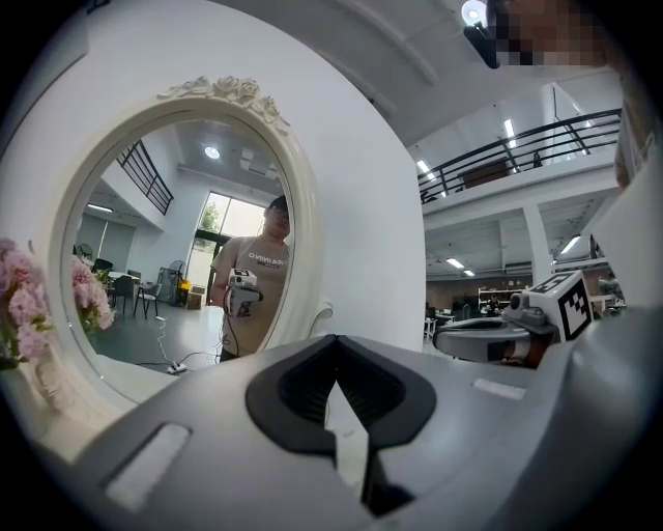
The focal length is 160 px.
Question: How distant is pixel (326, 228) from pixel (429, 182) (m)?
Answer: about 3.079 meters

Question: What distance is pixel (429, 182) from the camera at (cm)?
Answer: about 243.7 centimeters

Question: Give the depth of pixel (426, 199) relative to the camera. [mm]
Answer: about 2555 millimeters

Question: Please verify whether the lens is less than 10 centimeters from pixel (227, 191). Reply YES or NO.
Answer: NO

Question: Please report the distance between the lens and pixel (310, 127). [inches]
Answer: about 13.6 inches

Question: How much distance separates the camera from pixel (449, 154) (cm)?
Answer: about 298.1 centimeters

